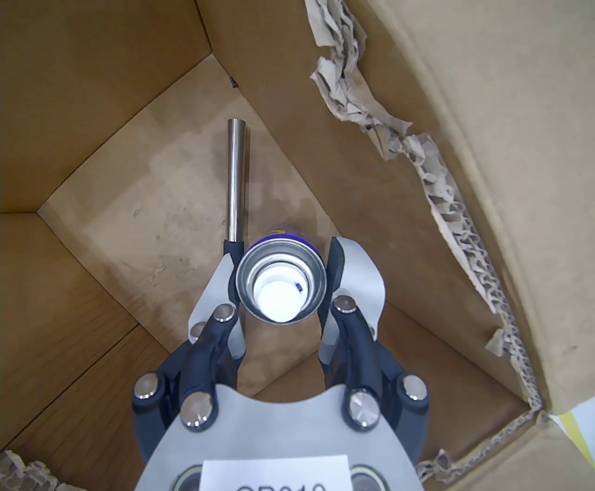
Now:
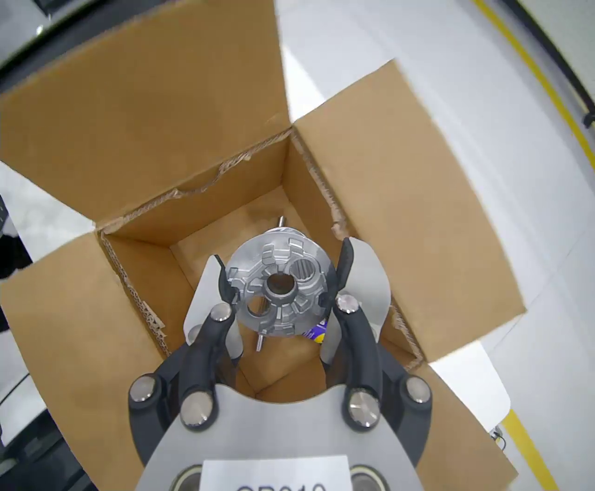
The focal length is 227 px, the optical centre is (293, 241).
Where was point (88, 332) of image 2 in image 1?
out of view
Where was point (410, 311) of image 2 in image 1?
[537, 332]
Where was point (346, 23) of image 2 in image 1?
out of view
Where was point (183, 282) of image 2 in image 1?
[66, 276]
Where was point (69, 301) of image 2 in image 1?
out of view
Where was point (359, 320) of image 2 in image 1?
on the gripper
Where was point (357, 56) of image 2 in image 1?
out of view
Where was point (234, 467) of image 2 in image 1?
on the gripper
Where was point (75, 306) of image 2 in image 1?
out of view
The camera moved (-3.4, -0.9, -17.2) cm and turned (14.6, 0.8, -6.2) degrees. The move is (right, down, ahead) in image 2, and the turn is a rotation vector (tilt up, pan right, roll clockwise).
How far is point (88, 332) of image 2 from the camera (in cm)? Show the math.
Match in image 1: out of view, so can't triangulate
Depth ~ 20.0 cm
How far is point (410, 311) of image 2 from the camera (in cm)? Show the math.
Match in image 1: (537, 332)
Lens distortion: too large to triangulate
Depth ~ 24.4 cm
